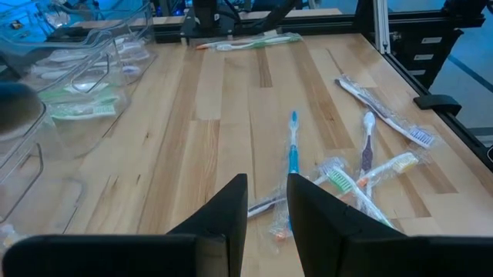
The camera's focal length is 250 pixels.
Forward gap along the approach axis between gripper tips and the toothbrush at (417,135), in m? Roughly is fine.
0.20 meters forward.
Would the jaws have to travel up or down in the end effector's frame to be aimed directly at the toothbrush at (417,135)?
Down.
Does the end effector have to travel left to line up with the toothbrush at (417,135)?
nope
